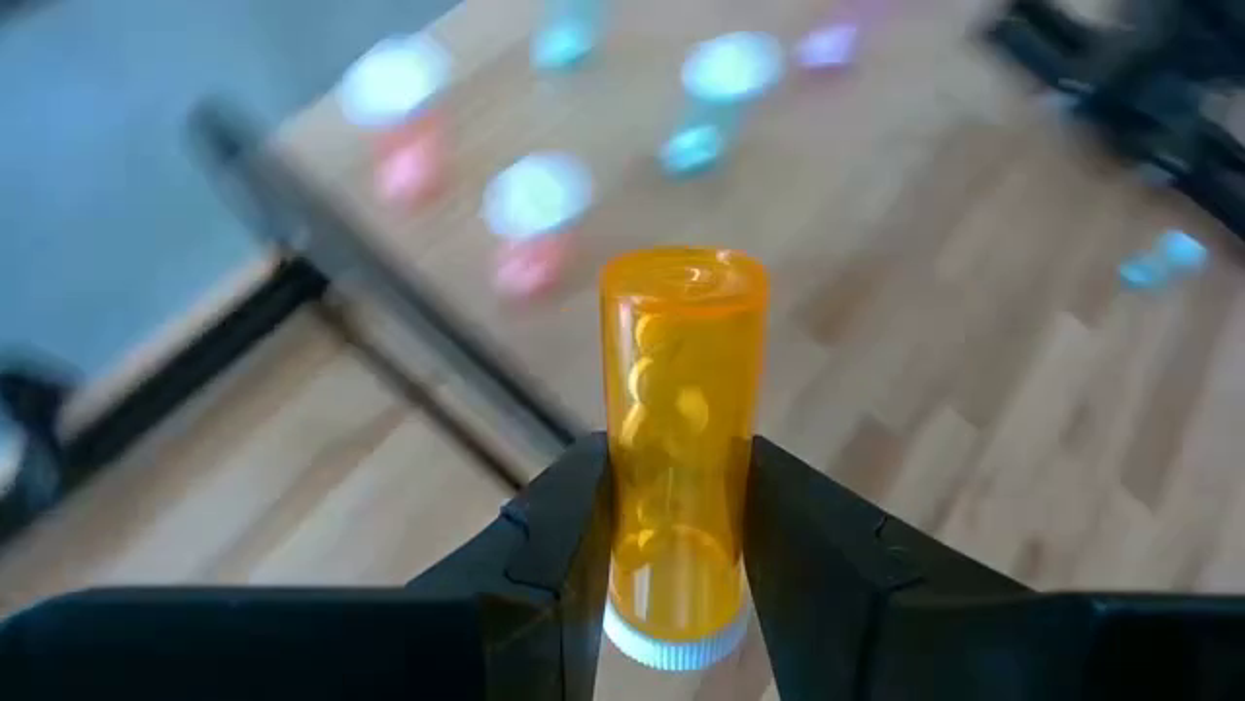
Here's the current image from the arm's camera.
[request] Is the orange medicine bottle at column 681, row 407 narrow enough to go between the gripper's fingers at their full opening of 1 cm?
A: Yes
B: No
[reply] B: No
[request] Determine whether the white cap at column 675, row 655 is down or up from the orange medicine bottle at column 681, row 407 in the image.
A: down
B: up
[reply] A: down
